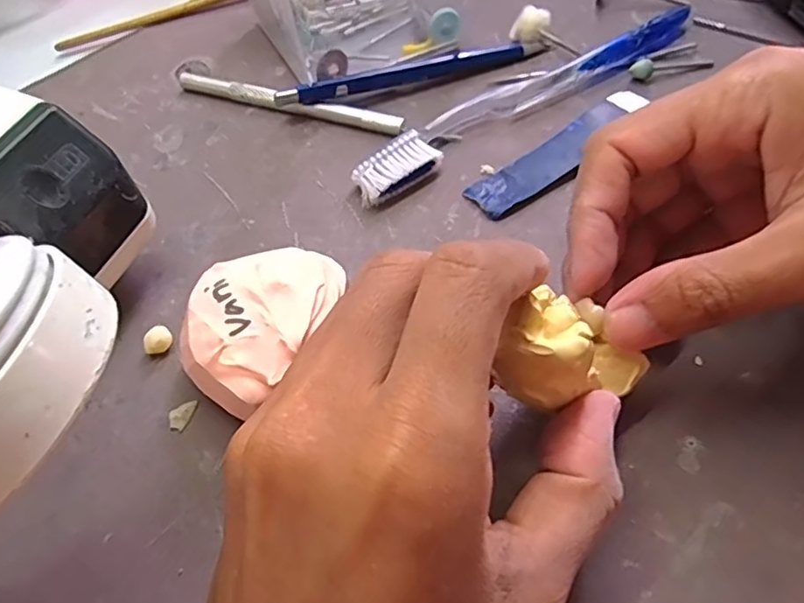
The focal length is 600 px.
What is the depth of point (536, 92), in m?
0.27
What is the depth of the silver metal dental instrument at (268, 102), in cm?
28.4
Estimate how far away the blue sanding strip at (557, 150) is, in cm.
25.4
